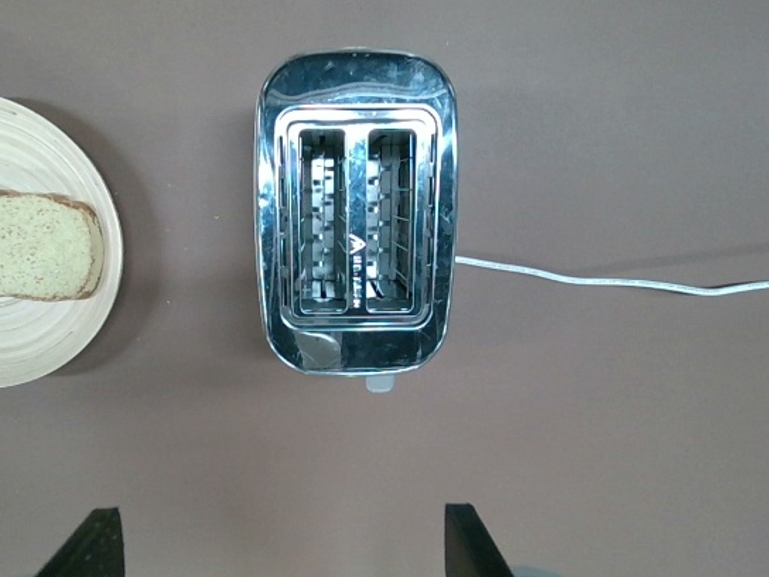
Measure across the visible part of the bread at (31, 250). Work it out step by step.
Actual size ≈ 11.0 cm
Edges: (29, 298), (35, 194)
Apparent size = sqrt((35 - 29)^2 + (298 - 194)^2) = 104 px
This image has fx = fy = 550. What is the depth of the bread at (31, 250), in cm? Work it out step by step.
Depth = focal length * actual size / apparent size = 550 * 11.0 / 104 = 58.2 cm
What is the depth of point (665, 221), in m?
0.598
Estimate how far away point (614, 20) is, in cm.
55.3
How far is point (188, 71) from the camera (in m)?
0.563
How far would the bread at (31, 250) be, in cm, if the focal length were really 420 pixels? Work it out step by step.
Depth = focal length * actual size / apparent size = 420 * 11.0 / 104 = 44.4 cm
